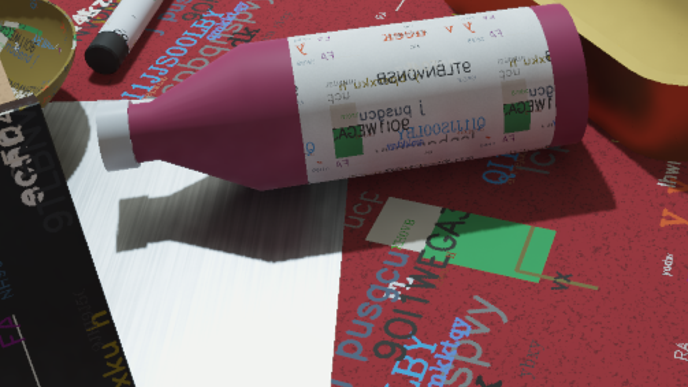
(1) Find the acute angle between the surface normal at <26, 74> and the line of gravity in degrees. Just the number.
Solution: 34
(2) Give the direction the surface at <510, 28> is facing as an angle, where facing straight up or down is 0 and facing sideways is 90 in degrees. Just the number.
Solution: 9
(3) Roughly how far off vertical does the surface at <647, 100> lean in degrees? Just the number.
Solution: 0
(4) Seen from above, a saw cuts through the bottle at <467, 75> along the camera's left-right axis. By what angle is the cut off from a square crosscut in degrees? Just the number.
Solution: 87
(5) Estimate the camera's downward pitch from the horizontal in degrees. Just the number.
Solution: 41
